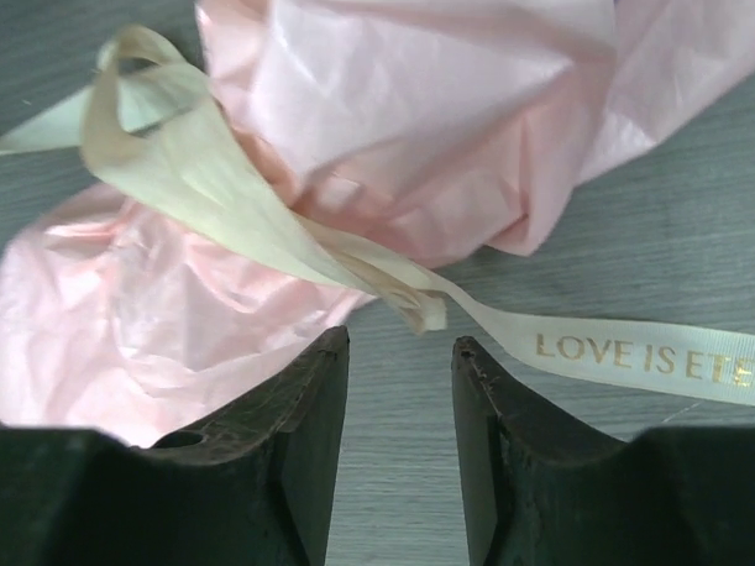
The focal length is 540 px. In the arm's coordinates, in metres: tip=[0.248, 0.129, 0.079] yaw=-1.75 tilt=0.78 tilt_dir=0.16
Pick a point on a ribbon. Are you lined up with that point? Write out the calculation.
Ribbon: pixel (181, 168)
Spot straight below the gripper: (453, 301)
Error right in the image ~ -0.072 m
Error up in the image ~ 0.050 m
Image right, in the arm's axes = (cos(yaw), sin(yaw)) = (cos(-1.75), sin(-1.75)) = (-0.178, -0.984)
Image up, in the arm's axes = (-sin(yaw), cos(yaw)) = (0.984, -0.178)
Move = error right * image right + error up * image up = -0.072 * (-0.178, -0.984) + 0.050 * (0.984, -0.178) = (0.062, 0.062) m
Target = tip + move = (0.248, 0.129) + (0.062, 0.062) = (0.310, 0.191) m
Distance to move = sqrt(0.062**2 + 0.062**2) = 0.088 m
Lined up (within 0.02 m)? 0.088 >= 0.02, so no
